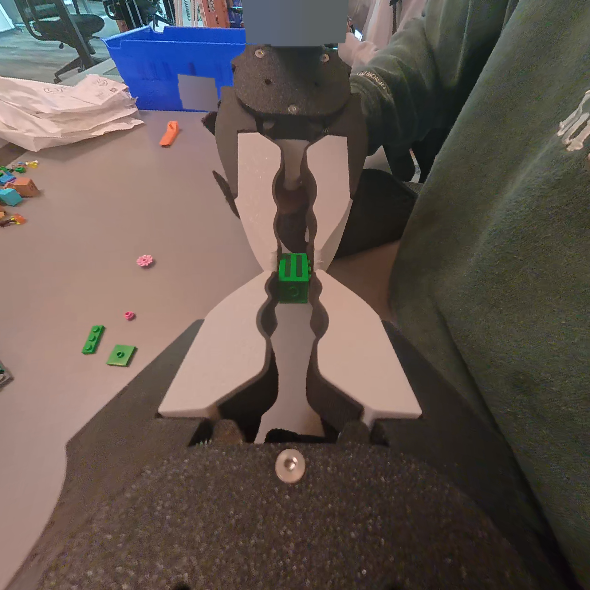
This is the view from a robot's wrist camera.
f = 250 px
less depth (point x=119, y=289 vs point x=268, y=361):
Point x=268, y=361
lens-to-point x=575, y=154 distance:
104mm
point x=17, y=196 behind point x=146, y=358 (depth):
109mm
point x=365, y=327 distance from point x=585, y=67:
153mm
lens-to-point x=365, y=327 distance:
91mm
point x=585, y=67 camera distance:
109mm
